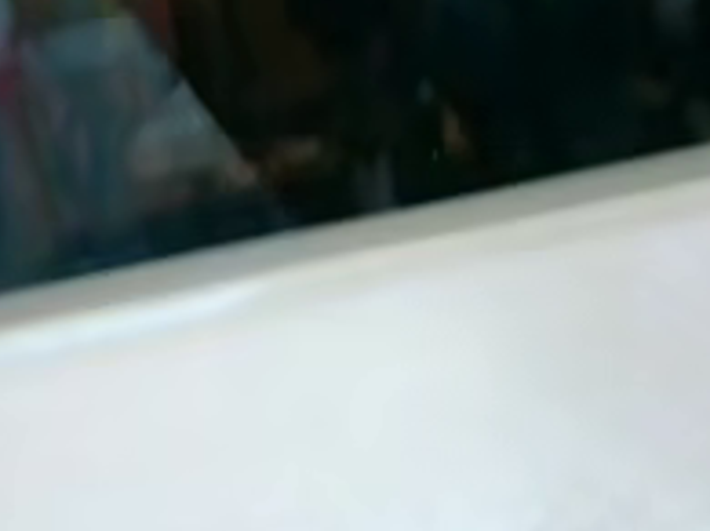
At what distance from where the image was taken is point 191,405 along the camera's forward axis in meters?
0.760

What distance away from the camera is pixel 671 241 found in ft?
2.416

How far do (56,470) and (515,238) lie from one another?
0.328m

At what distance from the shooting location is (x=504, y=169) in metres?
0.748

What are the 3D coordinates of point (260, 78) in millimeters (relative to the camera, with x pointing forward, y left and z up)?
(728, 57, 116)

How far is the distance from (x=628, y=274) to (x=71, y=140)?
0.357 metres

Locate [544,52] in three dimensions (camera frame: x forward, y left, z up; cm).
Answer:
(72.8, -11.9, 13.3)

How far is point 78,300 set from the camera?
75.0 centimetres

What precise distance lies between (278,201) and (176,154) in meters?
0.070

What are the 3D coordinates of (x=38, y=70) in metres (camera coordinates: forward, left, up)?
(0.724, 0.192, 0.119)

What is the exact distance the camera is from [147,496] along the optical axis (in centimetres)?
77.7

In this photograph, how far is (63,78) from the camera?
0.725 metres

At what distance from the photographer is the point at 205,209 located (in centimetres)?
75.0

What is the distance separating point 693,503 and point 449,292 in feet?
0.729

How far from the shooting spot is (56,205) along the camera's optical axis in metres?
0.747

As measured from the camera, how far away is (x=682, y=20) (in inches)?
28.55

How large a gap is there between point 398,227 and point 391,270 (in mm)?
28

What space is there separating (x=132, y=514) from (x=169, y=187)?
0.214 m
